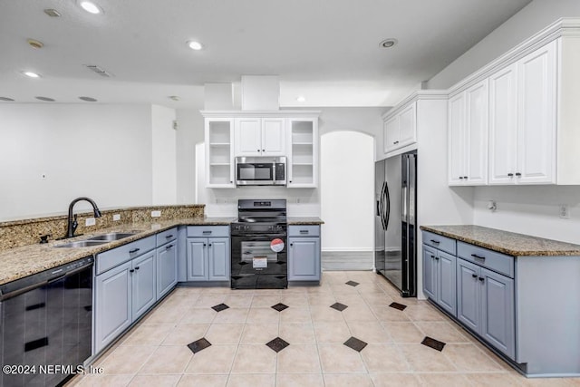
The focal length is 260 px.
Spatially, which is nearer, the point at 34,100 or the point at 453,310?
the point at 453,310

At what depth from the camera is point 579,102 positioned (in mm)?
1709

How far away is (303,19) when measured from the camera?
239cm

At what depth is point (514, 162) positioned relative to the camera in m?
2.07

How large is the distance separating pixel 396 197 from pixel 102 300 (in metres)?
3.15

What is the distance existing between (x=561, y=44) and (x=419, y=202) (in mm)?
1667

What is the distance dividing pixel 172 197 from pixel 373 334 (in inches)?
170

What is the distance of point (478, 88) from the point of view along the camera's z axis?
2.43 m

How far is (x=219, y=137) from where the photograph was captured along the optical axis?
3773 millimetres

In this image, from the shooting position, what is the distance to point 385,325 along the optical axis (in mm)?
2451

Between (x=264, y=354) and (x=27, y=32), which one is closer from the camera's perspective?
(x=264, y=354)

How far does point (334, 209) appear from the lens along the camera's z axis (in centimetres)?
521

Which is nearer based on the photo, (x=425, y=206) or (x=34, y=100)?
(x=425, y=206)

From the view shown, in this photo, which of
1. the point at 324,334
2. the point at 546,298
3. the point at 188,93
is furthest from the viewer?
the point at 188,93

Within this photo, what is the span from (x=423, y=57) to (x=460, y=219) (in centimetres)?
199

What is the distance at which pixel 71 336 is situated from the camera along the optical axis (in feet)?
5.61

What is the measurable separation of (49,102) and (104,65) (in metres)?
2.41

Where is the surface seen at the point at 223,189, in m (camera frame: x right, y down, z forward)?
(-1.02, -0.06, 3.91)

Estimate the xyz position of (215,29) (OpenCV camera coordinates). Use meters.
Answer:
(-0.74, -1.62, 2.53)

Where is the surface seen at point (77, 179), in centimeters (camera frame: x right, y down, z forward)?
(-391, -25, 470)

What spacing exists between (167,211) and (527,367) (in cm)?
406

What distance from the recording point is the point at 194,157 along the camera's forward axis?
202 inches

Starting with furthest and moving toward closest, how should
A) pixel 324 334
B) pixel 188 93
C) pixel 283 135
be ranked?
pixel 188 93 → pixel 283 135 → pixel 324 334
